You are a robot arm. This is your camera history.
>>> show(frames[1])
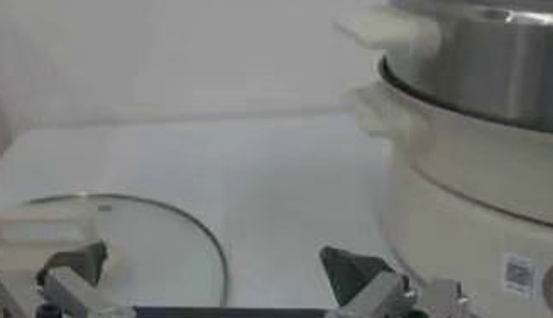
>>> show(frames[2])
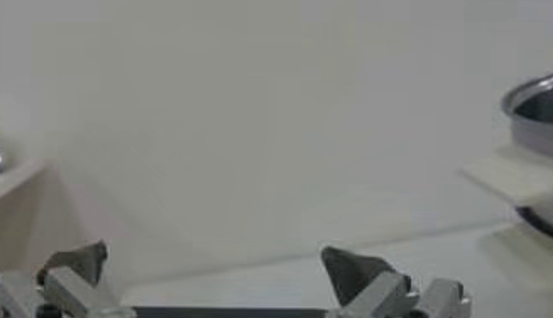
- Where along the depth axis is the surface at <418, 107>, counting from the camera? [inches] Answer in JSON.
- {"result_in": 29}
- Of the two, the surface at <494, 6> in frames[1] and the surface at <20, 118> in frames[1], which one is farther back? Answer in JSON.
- {"result": "surface at <20, 118> in frames[1]"}
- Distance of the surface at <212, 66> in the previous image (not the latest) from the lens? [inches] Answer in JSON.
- {"result_in": 29}
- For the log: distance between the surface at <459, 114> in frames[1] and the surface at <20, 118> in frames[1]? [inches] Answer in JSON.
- {"result_in": 24}
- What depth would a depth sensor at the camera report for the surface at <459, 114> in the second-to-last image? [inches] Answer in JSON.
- {"result_in": 14}
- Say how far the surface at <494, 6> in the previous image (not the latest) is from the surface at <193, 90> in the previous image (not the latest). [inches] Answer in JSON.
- {"result_in": 20}
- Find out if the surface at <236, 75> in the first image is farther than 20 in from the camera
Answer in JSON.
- {"result": true}
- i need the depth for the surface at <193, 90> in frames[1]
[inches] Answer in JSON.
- {"result_in": 30}
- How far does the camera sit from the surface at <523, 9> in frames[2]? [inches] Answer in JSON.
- {"result_in": 28}
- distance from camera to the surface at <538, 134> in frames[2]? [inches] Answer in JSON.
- {"result_in": 14}
